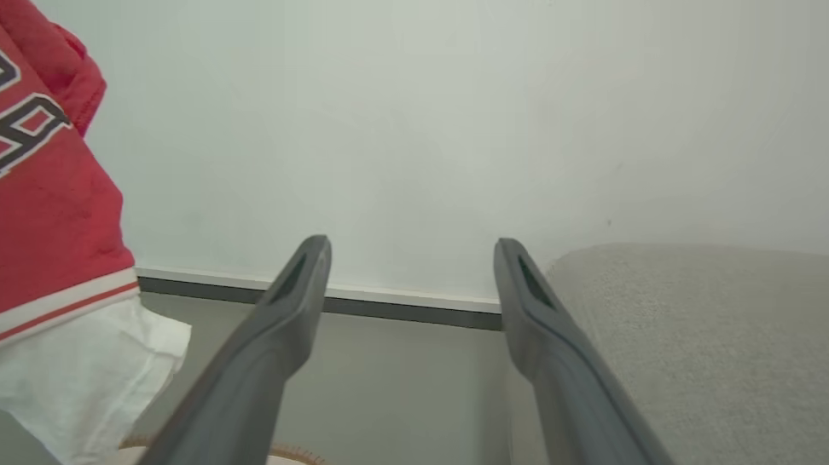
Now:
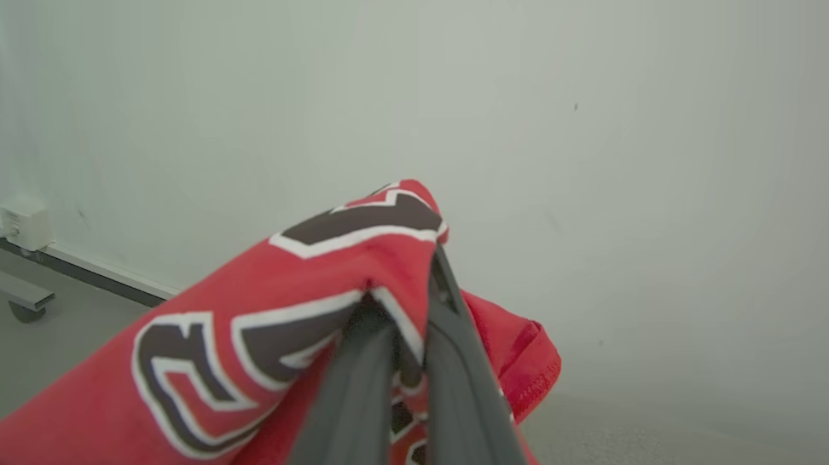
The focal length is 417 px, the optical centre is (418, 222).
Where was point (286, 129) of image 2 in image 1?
[268, 75]
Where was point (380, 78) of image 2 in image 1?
[352, 3]
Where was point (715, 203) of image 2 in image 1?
[669, 54]
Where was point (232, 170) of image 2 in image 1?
[222, 129]
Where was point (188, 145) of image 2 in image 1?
[173, 114]
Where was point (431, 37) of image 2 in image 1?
out of view
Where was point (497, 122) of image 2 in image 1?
[467, 21]
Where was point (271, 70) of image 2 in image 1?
[244, 18]
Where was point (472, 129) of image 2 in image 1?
[445, 33]
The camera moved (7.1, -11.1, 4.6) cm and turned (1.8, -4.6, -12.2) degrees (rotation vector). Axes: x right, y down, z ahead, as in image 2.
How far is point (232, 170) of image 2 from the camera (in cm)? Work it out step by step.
In image 1: (222, 129)
Lens distortion: small
Without the rotation = (222, 129) rotated by (-1.8, 4.6, 12.2) degrees = (284, 111)
Shift in y = 111 - 170 = -59 px
Pixels from centre = 111 - 222 = -111 px
Depth = (focal length × move down - pixels from centre × move ahead) / shift = (417 × (-11.1) - (-111) × 4.6) / (-59) = (-4628.7 - (-510.6)) / (-59) = -4118.1 / (-59) = 69.8 cm
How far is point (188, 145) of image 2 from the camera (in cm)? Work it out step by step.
In image 1: (173, 114)
Lens distortion: small
Without the rotation = (173, 114) rotated by (-1.8, 4.6, 12.2) degrees = (243, 88)
Shift in y = 88 - 145 = -57 px
Pixels from centre = 88 - 222 = -134 px
Depth = (focal length × move down - pixels from centre × move ahead) / shift = (417 × (-11.1) - (-134) × 4.6) / (-57) = (-4628.7 - (-616.4)) / (-57) = -4012.3 / (-57) = 70.4 cm
